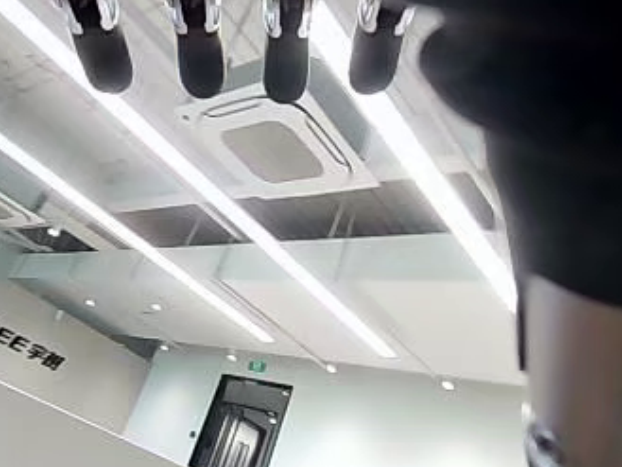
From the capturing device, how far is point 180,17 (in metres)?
0.149

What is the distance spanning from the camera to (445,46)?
0.206 ft

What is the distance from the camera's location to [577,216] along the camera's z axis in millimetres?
59

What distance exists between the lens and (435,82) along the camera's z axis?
2.52 inches

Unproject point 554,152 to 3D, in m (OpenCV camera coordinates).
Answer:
(0.023, -0.008, 0.056)

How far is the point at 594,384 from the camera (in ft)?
0.236

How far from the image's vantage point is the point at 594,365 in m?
0.070

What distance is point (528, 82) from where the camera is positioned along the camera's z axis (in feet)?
0.184

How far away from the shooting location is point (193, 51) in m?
0.163

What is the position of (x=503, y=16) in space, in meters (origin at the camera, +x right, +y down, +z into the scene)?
(0.019, -0.022, 0.058)

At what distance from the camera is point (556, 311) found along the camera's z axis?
67 millimetres
